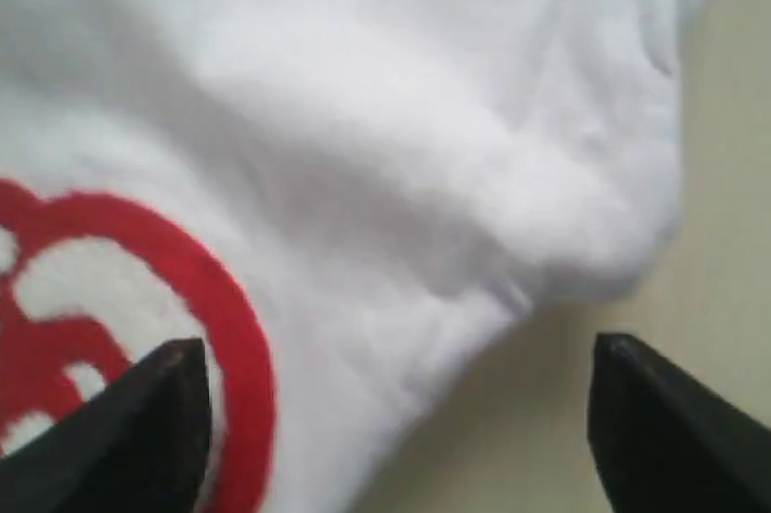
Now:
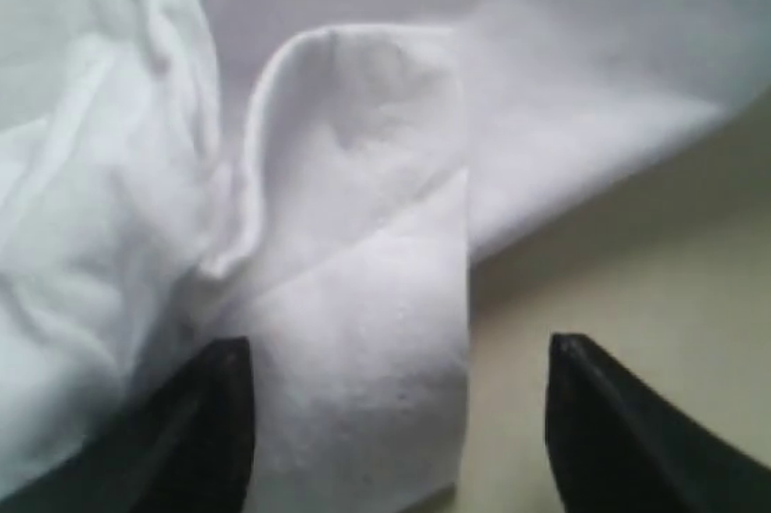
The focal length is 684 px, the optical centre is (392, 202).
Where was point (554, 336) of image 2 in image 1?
on the gripper
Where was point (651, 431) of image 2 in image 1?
on the gripper
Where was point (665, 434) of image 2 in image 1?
on the gripper
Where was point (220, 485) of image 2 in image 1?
on the gripper
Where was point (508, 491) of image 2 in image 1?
out of view
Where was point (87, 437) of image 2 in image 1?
on the gripper
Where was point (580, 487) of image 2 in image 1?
on the gripper
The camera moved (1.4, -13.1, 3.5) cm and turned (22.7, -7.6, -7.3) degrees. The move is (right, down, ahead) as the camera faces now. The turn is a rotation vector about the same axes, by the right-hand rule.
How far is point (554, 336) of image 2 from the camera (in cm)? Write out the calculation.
Match in image 1: it moves with the camera, so can't triangulate
Estimated depth ≈ 11.6 cm
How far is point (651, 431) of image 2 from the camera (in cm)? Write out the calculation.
Match in image 1: it moves with the camera, so can't triangulate
Estimated depth ≈ 8.4 cm
